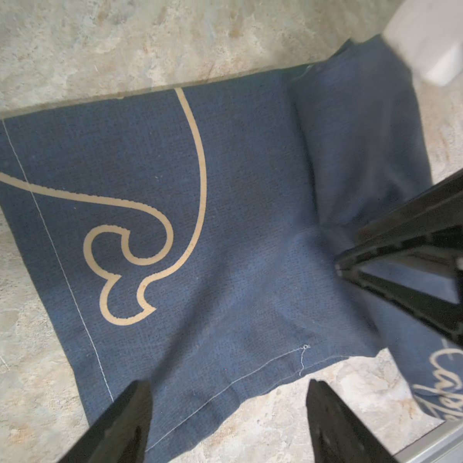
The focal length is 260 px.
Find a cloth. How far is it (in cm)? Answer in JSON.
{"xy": [185, 203], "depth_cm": 17.9}
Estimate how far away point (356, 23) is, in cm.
19.7
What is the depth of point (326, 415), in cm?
8.4
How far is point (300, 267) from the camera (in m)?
0.20
